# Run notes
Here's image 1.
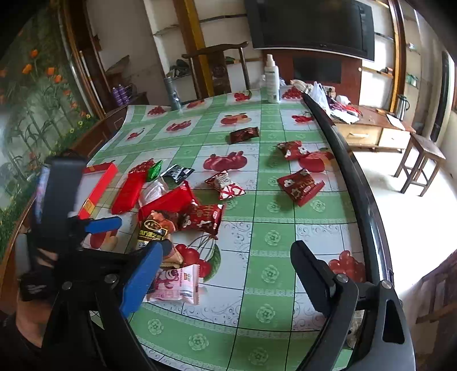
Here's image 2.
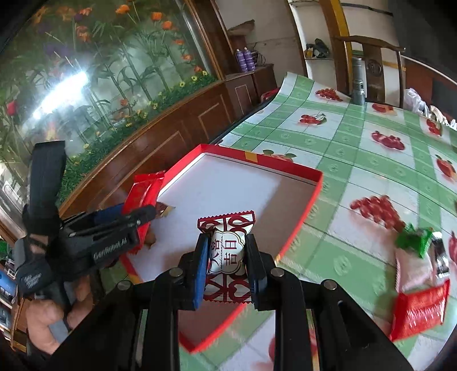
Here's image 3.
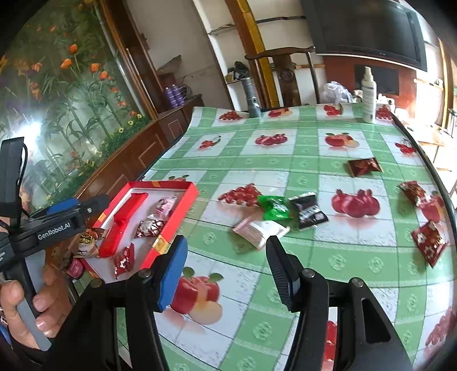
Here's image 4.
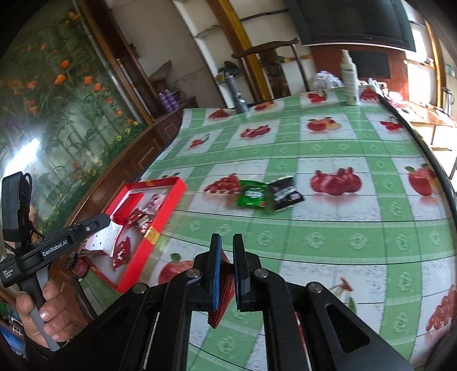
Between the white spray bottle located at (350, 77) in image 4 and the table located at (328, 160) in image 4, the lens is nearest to the table.
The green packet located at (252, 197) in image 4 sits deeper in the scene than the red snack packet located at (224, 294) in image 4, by 16.8 centimeters.
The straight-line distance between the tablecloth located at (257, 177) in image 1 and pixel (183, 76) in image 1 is 154.3 centimeters.
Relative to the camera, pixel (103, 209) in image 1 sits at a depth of 31.9 centimeters.
